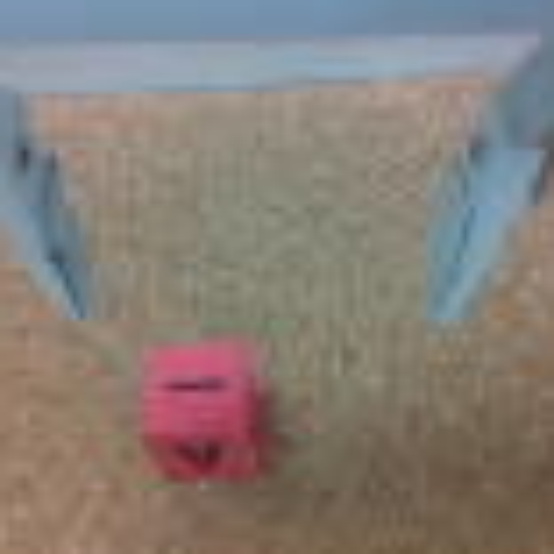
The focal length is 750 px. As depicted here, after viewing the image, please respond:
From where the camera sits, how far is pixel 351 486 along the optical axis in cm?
25.8

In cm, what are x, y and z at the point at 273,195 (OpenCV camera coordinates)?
(-0.2, -3.8, 34.8)

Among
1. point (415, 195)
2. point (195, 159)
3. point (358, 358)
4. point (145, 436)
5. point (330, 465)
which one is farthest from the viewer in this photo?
point (195, 159)

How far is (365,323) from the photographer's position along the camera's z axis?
29.9 cm

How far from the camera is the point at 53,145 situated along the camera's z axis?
15.21 inches

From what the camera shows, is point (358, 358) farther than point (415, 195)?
No

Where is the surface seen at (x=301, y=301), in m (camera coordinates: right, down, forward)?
(0.010, 0.010, 0.308)

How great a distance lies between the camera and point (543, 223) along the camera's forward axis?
32.0 cm

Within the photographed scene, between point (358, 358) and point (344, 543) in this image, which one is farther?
point (358, 358)

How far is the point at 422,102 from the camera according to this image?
37.5 centimetres

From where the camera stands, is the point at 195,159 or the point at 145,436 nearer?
the point at 145,436

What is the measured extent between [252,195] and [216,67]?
65 mm

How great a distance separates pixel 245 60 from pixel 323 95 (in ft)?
0.28

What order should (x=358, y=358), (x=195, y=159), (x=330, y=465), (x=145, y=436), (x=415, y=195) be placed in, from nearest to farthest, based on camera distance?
1. (x=145, y=436)
2. (x=330, y=465)
3. (x=358, y=358)
4. (x=415, y=195)
5. (x=195, y=159)

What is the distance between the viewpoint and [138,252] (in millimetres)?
335

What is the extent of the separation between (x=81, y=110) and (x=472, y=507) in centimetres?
28.0

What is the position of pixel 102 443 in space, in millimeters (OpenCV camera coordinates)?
(-64, 62, 278)

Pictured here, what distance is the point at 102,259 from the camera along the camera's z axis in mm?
334

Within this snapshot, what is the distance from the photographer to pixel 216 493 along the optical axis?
0.857 feet

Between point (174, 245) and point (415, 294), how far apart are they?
109 millimetres

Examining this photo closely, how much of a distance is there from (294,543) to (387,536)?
0.100 feet

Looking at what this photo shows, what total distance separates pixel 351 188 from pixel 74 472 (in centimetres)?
17.2

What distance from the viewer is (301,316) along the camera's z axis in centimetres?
30.4
